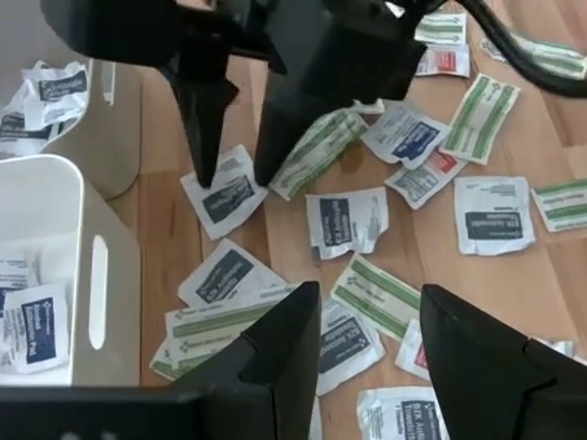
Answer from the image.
### moving the gripper 20 cm forward: do the fingertips end up past the white bin seen at column 20, row 202?
[A] Yes
[B] No
[A]

### Pretend the robot grabs the white bin seen at column 20, row 202 and brings it to the green strip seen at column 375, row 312. Does the gripper carry it left or right in the frame?
[A] left
[B] right
[B]

### quick one: in the image, would the green strip go down or up to get to the white bin seen at column 20, row 202?
[A] down
[B] up
[B]

### Determine whether a 27 cm forward translation of the gripper leaves the fingertips short of the point level with the green strip.
[A] Yes
[B] No
[B]

